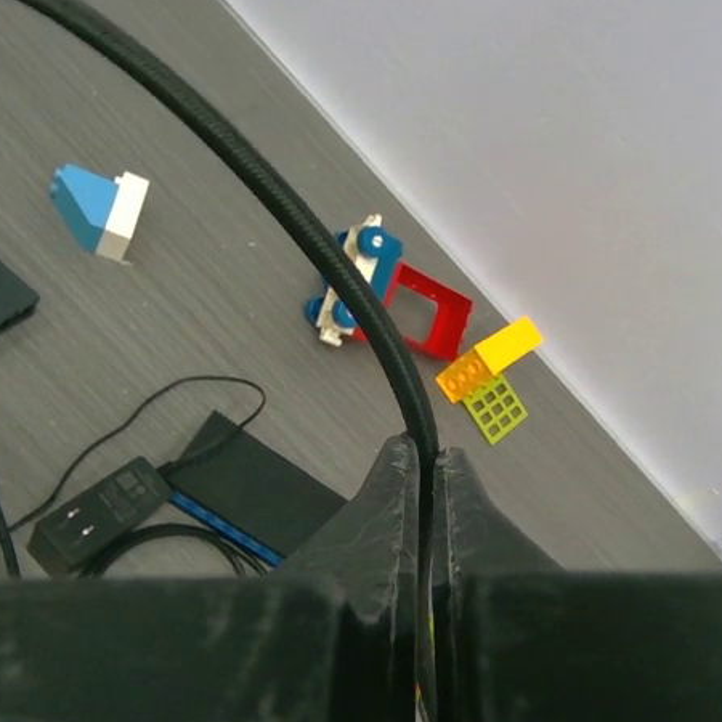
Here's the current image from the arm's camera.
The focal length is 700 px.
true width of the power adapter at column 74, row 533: 3 cm
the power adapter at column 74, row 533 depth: 39 cm
